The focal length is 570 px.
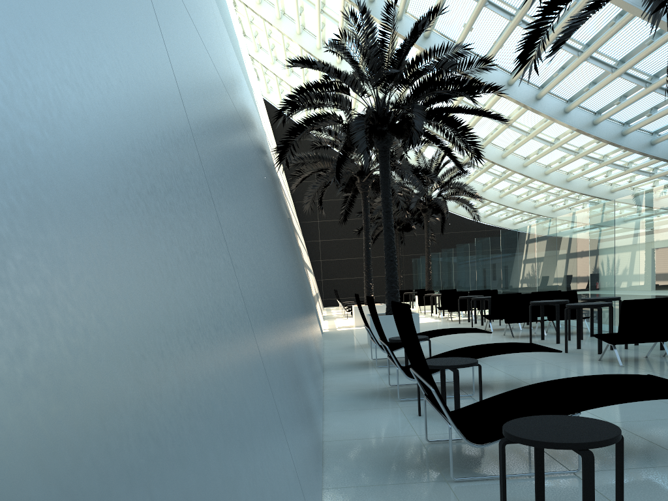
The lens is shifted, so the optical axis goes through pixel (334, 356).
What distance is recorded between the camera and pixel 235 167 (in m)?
4.05

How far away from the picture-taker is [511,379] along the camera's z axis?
708 cm

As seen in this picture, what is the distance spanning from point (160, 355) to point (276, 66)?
30974mm

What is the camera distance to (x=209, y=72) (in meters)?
4.16

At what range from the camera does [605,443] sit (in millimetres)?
2614

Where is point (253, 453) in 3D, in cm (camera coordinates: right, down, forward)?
(-26, 32, 185)

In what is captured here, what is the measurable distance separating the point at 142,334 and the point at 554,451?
3675 mm

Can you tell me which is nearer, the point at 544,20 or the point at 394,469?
the point at 394,469

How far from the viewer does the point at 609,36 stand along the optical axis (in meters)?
12.9

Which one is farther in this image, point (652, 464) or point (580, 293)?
point (580, 293)

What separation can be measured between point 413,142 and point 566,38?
2795 millimetres

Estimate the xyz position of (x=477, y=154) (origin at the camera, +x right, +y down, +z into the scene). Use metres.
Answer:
(2.82, -3.97, 11.22)

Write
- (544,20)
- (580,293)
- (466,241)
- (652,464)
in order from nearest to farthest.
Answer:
1. (652,464)
2. (544,20)
3. (580,293)
4. (466,241)

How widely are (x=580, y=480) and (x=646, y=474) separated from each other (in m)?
0.42

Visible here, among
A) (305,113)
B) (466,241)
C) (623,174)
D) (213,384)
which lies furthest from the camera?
(466,241)

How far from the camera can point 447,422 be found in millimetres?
3645

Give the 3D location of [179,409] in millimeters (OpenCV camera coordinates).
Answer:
(-330, 115, 1218)

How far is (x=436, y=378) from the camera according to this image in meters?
7.51

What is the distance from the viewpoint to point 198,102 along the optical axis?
305 cm

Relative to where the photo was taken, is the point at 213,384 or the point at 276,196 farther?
the point at 276,196

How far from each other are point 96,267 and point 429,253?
24744mm

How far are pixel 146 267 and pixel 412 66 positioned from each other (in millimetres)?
11722

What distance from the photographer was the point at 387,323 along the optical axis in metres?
11.5
